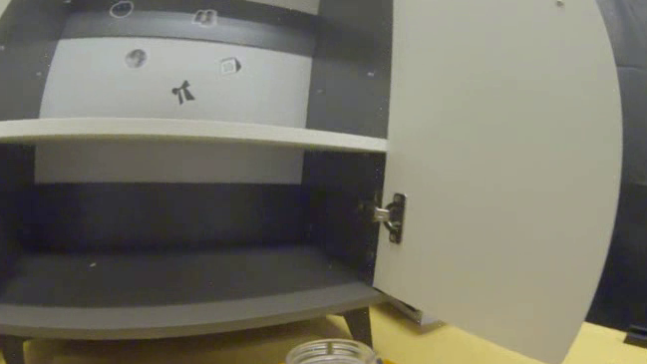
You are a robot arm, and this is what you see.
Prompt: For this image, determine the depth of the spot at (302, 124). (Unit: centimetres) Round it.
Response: ~66 centimetres

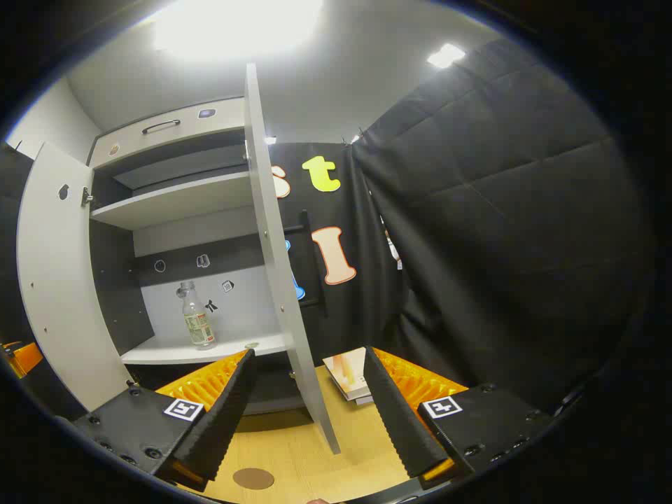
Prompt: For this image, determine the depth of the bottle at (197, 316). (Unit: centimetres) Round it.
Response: ~43 centimetres

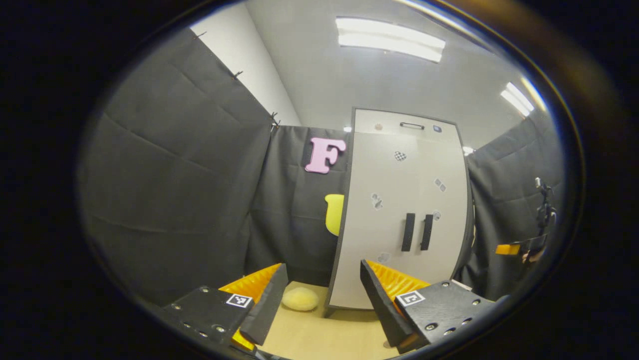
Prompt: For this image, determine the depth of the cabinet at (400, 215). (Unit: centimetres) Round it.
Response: ~54 centimetres

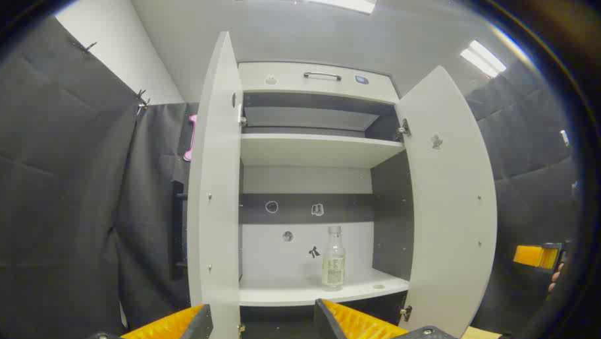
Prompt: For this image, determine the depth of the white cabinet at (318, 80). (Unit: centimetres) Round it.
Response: ~45 centimetres

